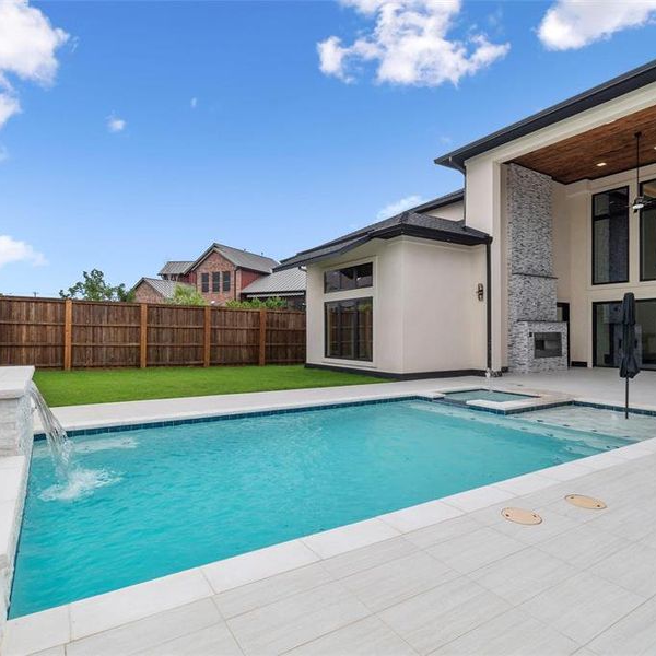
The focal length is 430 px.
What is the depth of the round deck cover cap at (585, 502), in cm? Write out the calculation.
Endpoints: (564, 497), (606, 507)
Physical size ~ 31.9 cm
Size in the image = sqrt((606 - 564)**2 + (507 - 497)**2) = 43 px
Distance = focal length * physical size / size in the image = 430 * 31.9 / 43 = 319.0 cm
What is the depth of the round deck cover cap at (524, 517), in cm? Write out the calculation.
Endpoints: (501, 512), (542, 520)
Physical size ~ 29.2 cm
Size in the image = sqrt((542 - 501)**2 + (520 - 512)**2) = 42 px
Distance = focal length * physical size / size in the image = 430 * 29.2 / 42 = 299.0 cm
